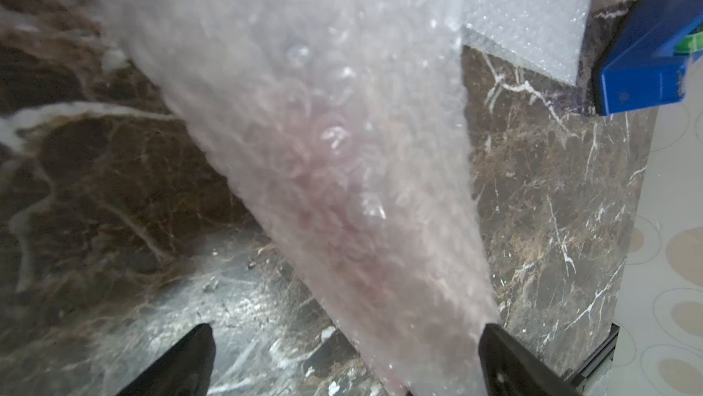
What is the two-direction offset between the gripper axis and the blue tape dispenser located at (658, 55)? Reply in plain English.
The move is 32.5cm right and 8.0cm up.
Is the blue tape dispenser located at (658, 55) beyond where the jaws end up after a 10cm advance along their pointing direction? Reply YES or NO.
YES
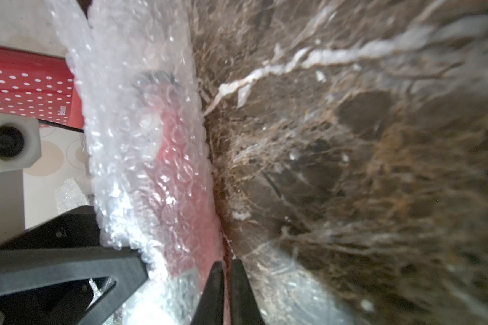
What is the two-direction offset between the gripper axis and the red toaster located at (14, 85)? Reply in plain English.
The move is 30.8cm left and 6.3cm up.
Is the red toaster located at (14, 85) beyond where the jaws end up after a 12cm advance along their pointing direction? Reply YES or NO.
YES
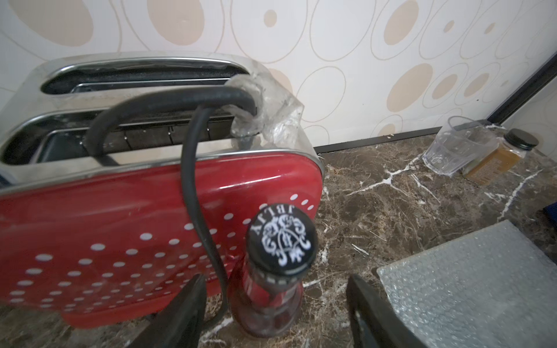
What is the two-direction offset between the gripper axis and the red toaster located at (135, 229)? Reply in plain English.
The move is 7.9cm left and 1.3cm up.
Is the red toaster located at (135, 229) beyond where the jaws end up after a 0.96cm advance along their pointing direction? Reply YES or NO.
YES
